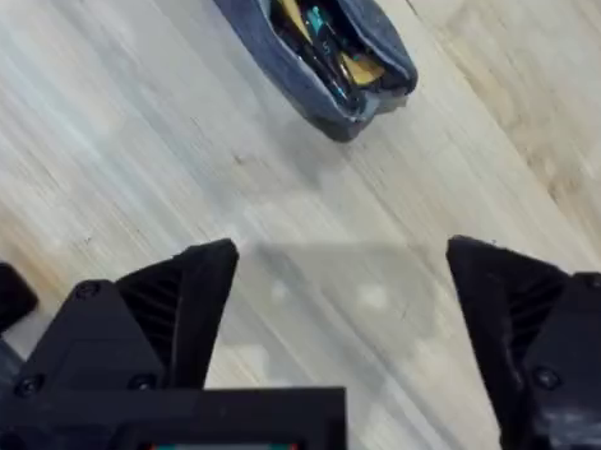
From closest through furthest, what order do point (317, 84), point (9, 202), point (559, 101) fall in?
point (317, 84) → point (9, 202) → point (559, 101)

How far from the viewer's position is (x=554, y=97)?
42.6 centimetres

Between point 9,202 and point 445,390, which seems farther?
point 445,390

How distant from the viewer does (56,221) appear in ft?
1.31

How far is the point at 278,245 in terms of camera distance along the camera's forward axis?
41.3 cm

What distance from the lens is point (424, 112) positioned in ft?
1.37

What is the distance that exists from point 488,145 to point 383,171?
10.3 cm

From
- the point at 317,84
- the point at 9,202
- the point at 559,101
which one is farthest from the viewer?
the point at 559,101

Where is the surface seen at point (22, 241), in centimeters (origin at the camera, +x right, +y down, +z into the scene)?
(-22.5, 1.3, 39.9)

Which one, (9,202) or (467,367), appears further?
(467,367)

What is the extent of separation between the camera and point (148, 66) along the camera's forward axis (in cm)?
40.2

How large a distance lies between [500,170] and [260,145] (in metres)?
0.22

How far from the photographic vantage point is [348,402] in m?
0.42

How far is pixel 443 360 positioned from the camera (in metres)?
0.43

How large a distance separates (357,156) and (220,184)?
0.405 feet

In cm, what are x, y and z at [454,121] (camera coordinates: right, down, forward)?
(14.3, -9.6, 42.0)

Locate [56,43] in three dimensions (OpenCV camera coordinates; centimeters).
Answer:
(-19.9, -14.9, 39.7)

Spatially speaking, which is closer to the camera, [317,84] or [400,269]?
[317,84]

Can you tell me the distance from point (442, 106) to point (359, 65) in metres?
0.09

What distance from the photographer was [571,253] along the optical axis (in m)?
0.43

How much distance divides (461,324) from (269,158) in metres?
0.23

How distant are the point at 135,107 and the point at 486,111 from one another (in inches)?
12.27

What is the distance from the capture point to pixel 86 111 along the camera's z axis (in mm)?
400
